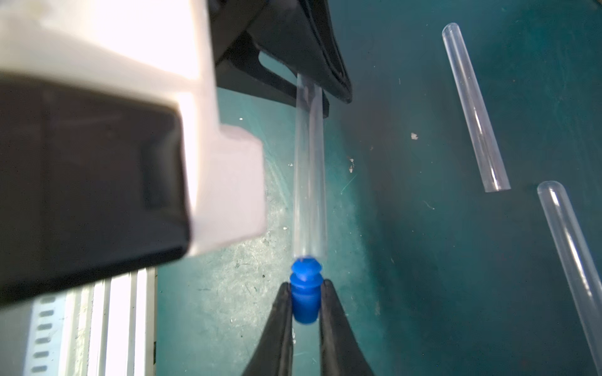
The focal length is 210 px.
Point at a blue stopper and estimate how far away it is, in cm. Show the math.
Location: (306, 304)
Edges: (291, 290), (320, 290)
Span in pixels = 320 - 291 = 29 px
True span ≈ 1.2 cm
Depth = focal length * true span / span in pixels = 210 * 1.2 / 29 = 8.7 cm
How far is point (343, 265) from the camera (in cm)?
17.9
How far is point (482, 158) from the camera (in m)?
0.18
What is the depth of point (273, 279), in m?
0.18
